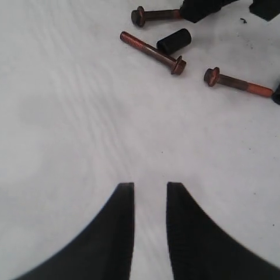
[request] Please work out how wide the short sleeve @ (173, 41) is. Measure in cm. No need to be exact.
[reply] It's about 2 cm across.
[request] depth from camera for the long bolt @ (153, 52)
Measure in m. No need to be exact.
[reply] Its depth is about 0.29 m.
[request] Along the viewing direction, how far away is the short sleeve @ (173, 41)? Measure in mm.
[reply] I'd estimate 289 mm.
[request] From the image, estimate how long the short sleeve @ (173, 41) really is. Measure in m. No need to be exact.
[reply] Approximately 0.04 m.
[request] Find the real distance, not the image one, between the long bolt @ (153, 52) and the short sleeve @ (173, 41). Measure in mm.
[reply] About 23 mm, straight-line.
